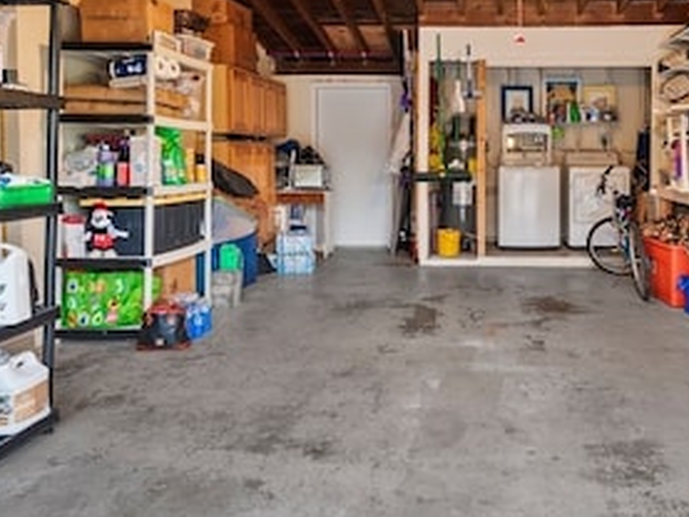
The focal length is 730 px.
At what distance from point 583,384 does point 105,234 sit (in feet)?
10.5

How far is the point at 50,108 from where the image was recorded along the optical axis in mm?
3362

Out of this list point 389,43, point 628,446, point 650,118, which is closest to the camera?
point 628,446

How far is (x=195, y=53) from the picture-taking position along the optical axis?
237 inches

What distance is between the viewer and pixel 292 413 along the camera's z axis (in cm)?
368

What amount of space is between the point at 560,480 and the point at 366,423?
1009 mm

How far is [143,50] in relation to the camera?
5197 mm

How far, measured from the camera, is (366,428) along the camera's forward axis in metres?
3.42

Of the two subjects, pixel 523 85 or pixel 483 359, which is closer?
pixel 483 359

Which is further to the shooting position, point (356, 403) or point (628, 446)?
point (356, 403)

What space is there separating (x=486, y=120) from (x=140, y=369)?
16.6 feet

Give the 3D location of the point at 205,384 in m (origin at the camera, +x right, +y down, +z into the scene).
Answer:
(-0.70, 0.65, 4.23)

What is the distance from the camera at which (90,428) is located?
3.64 meters

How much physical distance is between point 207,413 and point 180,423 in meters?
0.16

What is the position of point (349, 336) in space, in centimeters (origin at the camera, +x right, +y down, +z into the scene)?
(7, 51, 510)

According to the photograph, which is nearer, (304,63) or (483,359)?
(483,359)

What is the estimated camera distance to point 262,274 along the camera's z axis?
25.9 feet

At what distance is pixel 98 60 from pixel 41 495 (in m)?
3.38

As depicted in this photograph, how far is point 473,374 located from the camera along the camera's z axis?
4122 millimetres

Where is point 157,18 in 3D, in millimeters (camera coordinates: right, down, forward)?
(-1261, -1696, 5329)

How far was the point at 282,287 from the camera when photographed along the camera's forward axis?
280 inches

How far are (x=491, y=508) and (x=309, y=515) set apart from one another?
2.02ft

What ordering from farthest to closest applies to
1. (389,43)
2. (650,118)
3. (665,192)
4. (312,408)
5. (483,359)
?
(389,43) → (650,118) → (665,192) → (483,359) → (312,408)
